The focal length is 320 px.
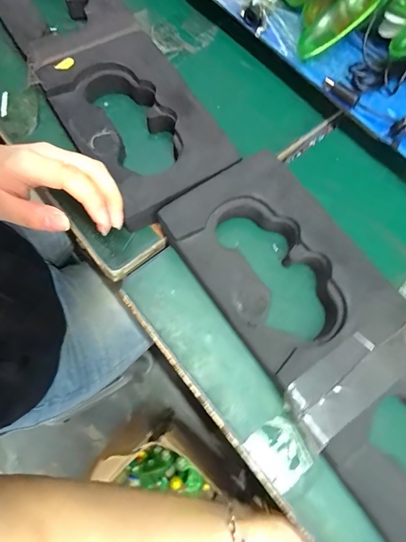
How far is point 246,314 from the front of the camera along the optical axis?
0.859ft

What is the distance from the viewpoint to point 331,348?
9.85 inches

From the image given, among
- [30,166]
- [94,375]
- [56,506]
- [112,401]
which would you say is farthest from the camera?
[112,401]

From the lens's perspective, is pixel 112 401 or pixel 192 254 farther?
pixel 112 401

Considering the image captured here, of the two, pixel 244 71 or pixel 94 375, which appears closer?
pixel 244 71

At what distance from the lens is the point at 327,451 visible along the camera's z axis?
0.230m

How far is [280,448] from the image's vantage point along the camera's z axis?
0.836 feet

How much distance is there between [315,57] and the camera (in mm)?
332

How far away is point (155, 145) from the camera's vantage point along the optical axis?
1.144 ft

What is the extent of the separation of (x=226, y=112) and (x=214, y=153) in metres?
0.146

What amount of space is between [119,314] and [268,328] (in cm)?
26.0

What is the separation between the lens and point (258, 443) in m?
0.255

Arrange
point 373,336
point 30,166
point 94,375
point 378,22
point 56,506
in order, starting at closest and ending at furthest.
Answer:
1. point 30,166
2. point 373,336
3. point 56,506
4. point 378,22
5. point 94,375

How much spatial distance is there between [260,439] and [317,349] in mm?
84

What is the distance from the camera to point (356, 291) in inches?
10.35

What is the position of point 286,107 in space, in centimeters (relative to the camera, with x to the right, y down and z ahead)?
(10.2, -19.9, 38.1)

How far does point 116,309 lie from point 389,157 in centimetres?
38.8

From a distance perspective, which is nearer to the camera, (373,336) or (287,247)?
(373,336)

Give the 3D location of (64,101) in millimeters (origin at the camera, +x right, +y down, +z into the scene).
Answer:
(-141, -173, 319)

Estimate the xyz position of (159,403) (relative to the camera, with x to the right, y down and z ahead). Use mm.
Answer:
(-125, 381, 933)

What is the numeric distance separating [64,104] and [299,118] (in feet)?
0.868

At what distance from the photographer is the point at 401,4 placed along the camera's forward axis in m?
0.306

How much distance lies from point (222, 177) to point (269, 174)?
0.044 meters
